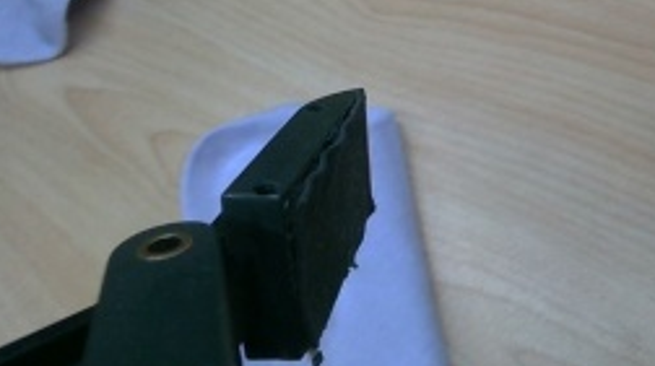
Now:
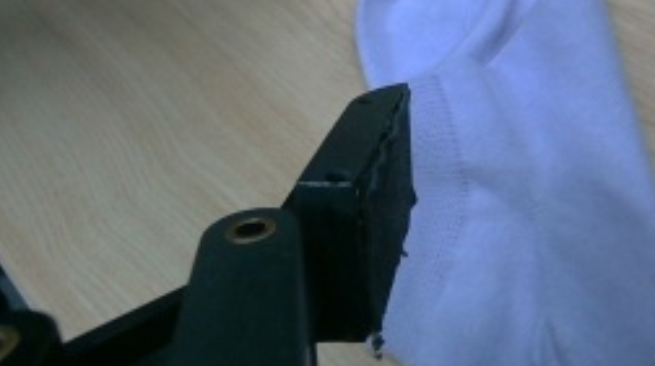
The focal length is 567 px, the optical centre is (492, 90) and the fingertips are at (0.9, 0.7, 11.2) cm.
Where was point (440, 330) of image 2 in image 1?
out of view
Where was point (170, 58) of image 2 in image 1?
[7, 244]
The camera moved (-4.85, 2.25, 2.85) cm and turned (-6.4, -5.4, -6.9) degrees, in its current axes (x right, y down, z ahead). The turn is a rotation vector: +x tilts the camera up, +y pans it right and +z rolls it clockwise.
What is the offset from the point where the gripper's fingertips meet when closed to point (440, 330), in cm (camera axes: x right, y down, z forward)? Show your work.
Match in image 1: out of view, so can't triangulate
Depth ≈ 13.3 cm
Right of the camera = (x - centre x) · depth / focal length = (440 - 492) · 13.3 / 567 = -1.2 cm
Down from the camera = (y - centre y) · depth / focal length = (330 - 90) · 13.3 / 567 = 5.6 cm
From the fingertips = (right, down, depth) - fingertips = (-1.2, 5.6, 13.3) - (0.9, 0.7, 11.2) = (-2.1, 4.9, 2.1) cm
Between the fingers? no
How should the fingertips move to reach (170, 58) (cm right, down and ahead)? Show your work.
Match in image 1: (7, 244)
Lens distortion: small
With the camera's turn undone = (7, 244) rotated by (6.4, 5.4, 6.9) degrees = (90, 119)
Parallax in x = 90 - 170 = -80 px
Pixels from centre = 90 - 492 = -402 px
Depth = (focal length · move right - pixels from centre · move ahead) / parallax = (567 · (-4.85) - (-402) · 2.85) / (-80) = (-2749.95 - (-1145.7)) / (-80) = -1604.25 / (-80) = 20.1 cm
Right of the camera = (x - centre x) · depth / focal length = (170 - 492) · 20.1 / 567 = -11.4 cm
Down from the camera = (y - centre y) · depth / focal length = (58 - 90) · 20.1 / 567 = -1.1 cm
From the fingertips = (right, down, depth) - fingertips = (-11.4, -1.1, 20.1) - (0.9, 0.7, 11.2) = (-12.3, -1.8, 8.9) cm
Between the fingers? no
